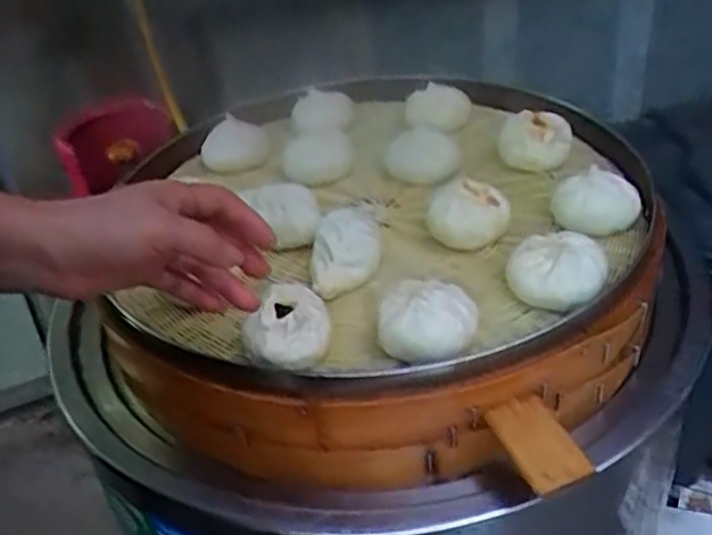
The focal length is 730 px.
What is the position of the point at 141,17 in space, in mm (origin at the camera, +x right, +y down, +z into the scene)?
(-300, -349, 1016)

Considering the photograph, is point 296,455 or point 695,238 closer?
point 296,455

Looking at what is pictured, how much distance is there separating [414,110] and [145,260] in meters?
0.465

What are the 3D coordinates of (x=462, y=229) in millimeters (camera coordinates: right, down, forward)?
(90, -32, 611)

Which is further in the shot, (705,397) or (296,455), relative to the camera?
(705,397)

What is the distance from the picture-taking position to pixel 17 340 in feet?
5.019

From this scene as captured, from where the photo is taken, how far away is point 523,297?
541 millimetres

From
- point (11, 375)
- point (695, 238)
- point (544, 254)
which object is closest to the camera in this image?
point (544, 254)

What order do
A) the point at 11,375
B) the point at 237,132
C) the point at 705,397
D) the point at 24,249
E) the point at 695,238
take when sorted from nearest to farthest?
the point at 24,249, the point at 237,132, the point at 695,238, the point at 705,397, the point at 11,375

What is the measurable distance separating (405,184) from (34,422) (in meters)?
1.176

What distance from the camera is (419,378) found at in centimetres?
46.5

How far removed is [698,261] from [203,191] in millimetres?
786

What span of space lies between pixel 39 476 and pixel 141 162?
70.3cm

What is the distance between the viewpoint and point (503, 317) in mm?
559

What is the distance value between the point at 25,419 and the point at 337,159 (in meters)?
1.150

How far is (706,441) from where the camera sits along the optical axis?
1.362 metres

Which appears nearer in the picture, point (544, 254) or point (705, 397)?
point (544, 254)

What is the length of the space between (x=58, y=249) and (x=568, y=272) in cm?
33.3

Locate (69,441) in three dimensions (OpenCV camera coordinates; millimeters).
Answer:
(-573, 348, 1456)

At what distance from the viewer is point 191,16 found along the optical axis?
1043 mm

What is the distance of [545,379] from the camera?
0.477m

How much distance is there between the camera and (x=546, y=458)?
0.449m

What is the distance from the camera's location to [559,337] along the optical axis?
1.584ft
